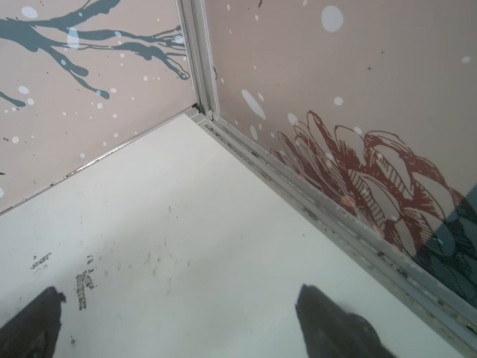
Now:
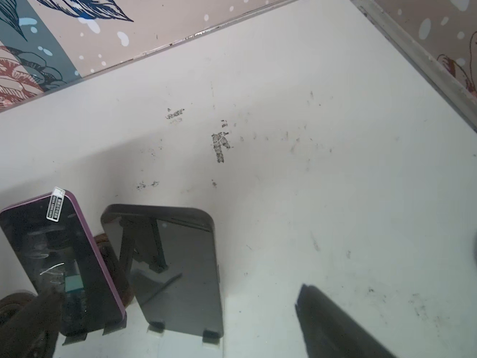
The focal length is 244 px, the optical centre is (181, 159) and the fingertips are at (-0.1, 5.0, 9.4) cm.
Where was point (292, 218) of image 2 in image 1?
out of view
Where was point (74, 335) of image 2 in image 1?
out of view
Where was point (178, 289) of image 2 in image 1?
out of view
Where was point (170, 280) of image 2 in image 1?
out of view
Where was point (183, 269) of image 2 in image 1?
out of view
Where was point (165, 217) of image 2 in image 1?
out of view
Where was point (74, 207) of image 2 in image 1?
out of view
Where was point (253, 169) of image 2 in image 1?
[115, 308]
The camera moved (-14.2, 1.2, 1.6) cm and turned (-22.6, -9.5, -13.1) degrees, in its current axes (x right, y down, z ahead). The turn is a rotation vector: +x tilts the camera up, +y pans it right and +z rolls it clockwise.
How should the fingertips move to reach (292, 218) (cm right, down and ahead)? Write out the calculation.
In image 1: out of view, so can't triangulate
Estimated depth ~ 28.6 cm
Right of the camera ~ 13.0 cm
Down from the camera ~ 6.5 cm
From the fingertips = (right, down, depth) - fingertips = (13.0, 6.5, 28.6) - (-0.1, 5.0, 9.4) = (13.1, 1.5, 19.2) cm
Between the fingers? no
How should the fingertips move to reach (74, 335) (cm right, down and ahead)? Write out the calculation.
In image 1: out of view, so can't triangulate
Estimated depth ~ 25.3 cm
Right of the camera ~ -11.2 cm
Down from the camera ~ 17.2 cm
From the fingertips = (right, down, depth) - fingertips = (-11.2, 17.2, 25.3) - (-0.1, 5.0, 9.4) = (-11.1, 12.2, 15.9) cm
Between the fingers? no
